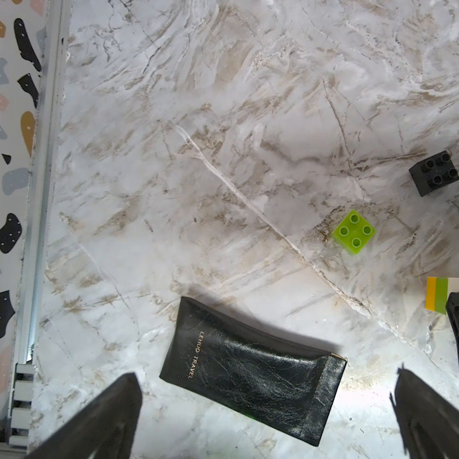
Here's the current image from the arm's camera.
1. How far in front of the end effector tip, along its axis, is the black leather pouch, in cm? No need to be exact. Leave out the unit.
11
